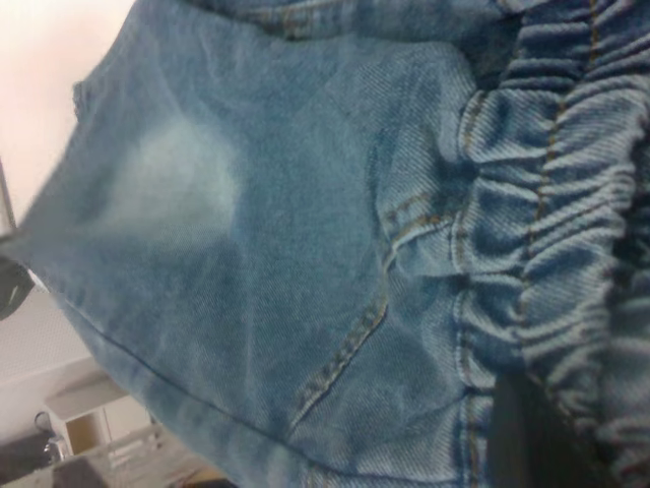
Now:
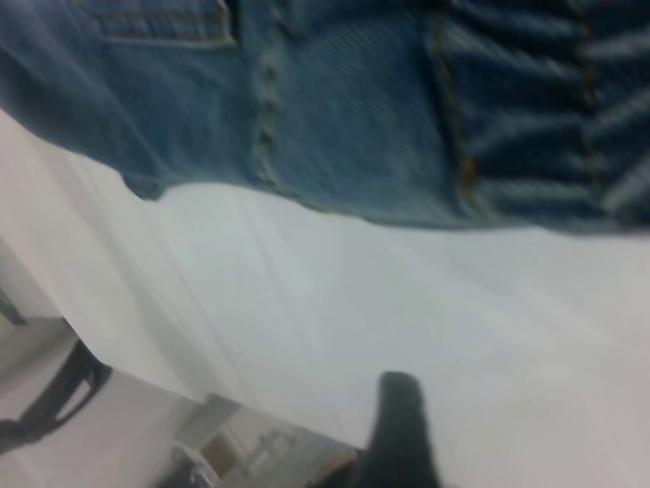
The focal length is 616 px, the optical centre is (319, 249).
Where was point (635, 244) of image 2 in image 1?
out of view
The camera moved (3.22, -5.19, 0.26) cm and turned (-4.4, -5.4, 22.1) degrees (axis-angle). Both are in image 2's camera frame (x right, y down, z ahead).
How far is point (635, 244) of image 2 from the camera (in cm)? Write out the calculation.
In image 1: out of view, so can't triangulate
Depth by eye ~ 16.2 cm
